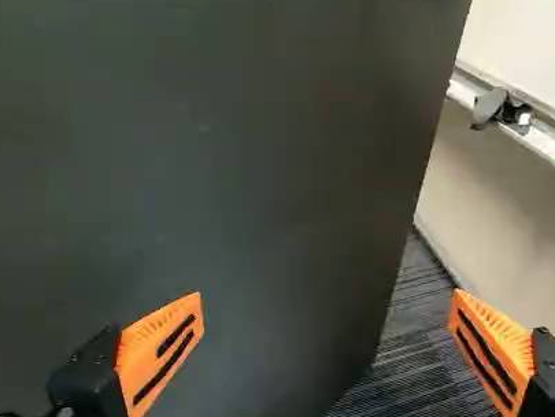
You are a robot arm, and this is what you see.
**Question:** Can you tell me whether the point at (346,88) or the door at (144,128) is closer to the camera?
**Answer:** the door at (144,128)

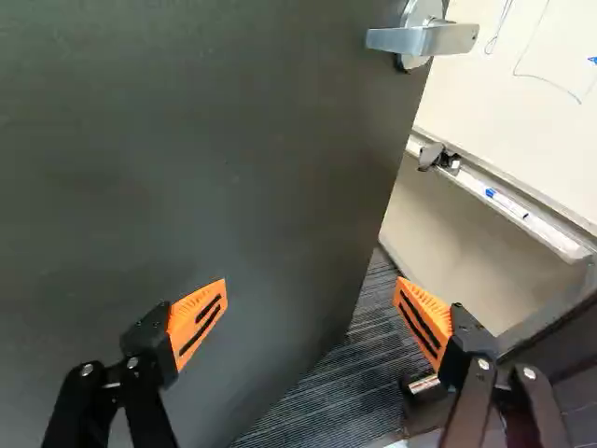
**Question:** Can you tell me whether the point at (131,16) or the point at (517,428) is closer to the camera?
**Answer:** the point at (517,428)

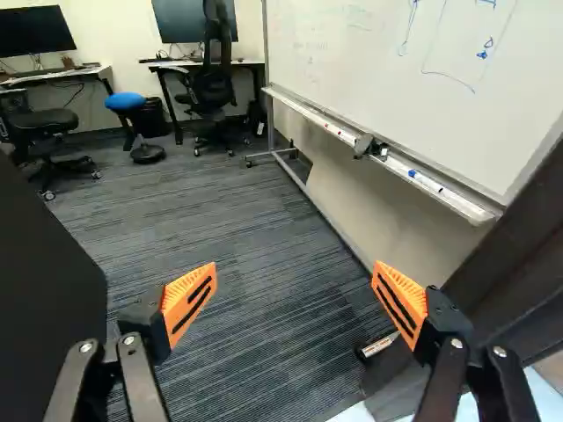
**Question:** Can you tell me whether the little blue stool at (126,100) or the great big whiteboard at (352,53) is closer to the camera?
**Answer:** the great big whiteboard

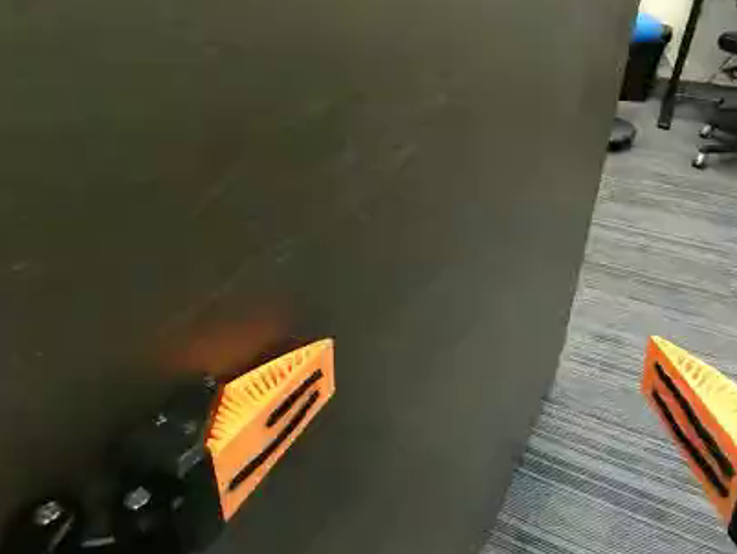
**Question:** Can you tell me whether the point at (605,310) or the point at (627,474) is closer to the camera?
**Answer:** the point at (627,474)

